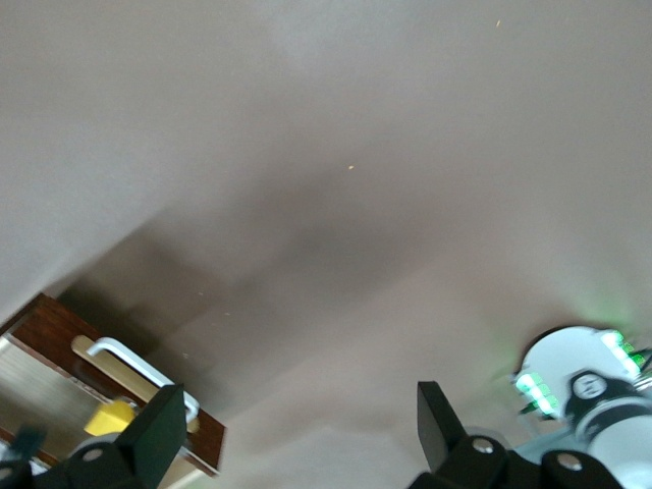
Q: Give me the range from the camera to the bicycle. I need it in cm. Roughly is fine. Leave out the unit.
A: Not in the image.
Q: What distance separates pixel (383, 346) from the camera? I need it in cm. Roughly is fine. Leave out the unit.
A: 70
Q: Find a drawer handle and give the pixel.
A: (122, 362)
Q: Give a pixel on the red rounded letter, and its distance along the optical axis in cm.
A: Can't see any red rounded letter.
